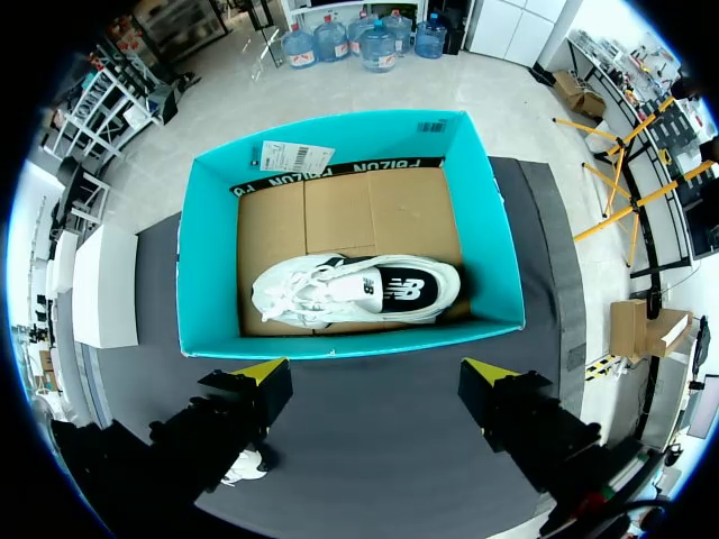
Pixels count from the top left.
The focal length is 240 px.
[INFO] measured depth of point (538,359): 13.7 in
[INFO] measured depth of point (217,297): 12.0 in
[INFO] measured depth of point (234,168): 11.9 in
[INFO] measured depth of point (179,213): 16.0 in
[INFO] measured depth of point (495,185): 9.1 in
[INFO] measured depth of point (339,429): 13.4 in
